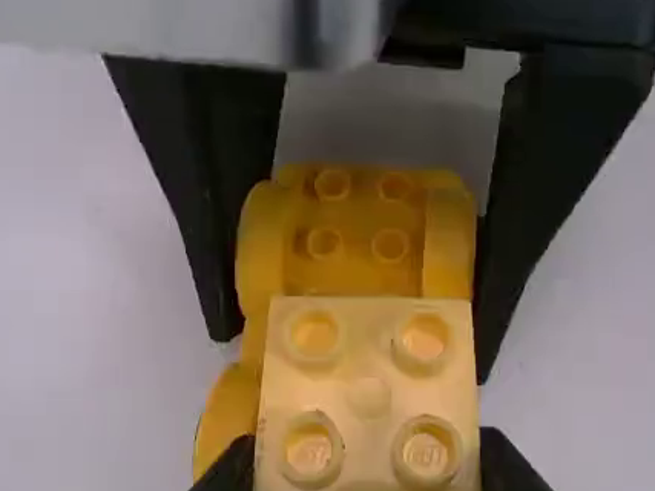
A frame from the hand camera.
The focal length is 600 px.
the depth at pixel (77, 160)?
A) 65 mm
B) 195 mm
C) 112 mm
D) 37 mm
B) 195 mm
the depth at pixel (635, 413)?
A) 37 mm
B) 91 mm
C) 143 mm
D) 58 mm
C) 143 mm
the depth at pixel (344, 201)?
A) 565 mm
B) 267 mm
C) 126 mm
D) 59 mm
C) 126 mm
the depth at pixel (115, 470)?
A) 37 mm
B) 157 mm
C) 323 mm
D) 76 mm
B) 157 mm
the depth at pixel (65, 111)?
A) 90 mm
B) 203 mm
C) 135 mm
B) 203 mm
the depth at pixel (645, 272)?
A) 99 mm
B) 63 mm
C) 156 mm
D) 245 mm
C) 156 mm
